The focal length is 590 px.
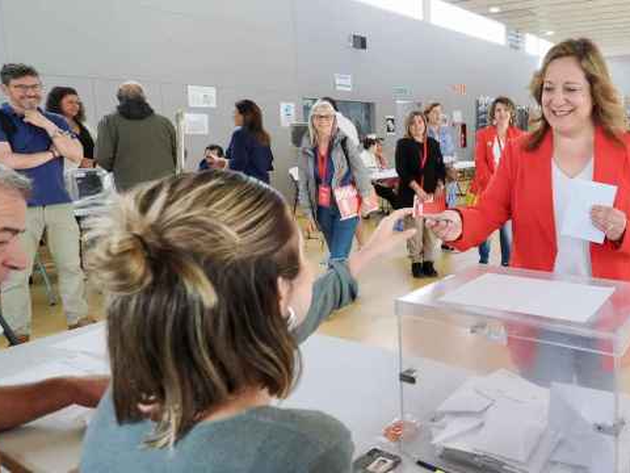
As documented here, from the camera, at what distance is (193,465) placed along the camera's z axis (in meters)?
0.64

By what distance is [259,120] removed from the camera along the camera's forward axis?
5681 millimetres

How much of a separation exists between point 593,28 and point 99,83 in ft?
37.3

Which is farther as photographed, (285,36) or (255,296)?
(285,36)

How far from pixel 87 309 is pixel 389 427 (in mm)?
3169

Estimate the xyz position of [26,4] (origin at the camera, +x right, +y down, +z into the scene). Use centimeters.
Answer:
(-302, -244, 630)

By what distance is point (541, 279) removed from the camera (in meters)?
1.22

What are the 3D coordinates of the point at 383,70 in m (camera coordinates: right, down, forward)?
(1.32, -3.17, 11.16)

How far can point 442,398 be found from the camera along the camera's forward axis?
3.94ft

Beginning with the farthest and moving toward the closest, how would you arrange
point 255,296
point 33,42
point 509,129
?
point 33,42 > point 509,129 > point 255,296

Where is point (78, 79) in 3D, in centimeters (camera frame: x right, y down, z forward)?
(-269, -179, 680)

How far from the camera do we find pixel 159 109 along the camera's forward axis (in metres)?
7.66

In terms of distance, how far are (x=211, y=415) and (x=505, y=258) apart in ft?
15.6

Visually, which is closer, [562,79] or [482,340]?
[482,340]

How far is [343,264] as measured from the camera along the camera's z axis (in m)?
1.22

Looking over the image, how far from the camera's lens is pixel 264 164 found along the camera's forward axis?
18.8 feet

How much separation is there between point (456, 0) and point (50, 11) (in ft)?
25.2

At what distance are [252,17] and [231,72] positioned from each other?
3.10ft

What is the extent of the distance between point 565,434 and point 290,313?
555 mm

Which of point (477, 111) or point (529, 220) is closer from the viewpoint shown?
point (529, 220)

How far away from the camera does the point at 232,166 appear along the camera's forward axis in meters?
5.81

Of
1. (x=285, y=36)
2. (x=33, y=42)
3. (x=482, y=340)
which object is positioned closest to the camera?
(x=482, y=340)

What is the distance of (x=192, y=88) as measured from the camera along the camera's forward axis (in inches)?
315
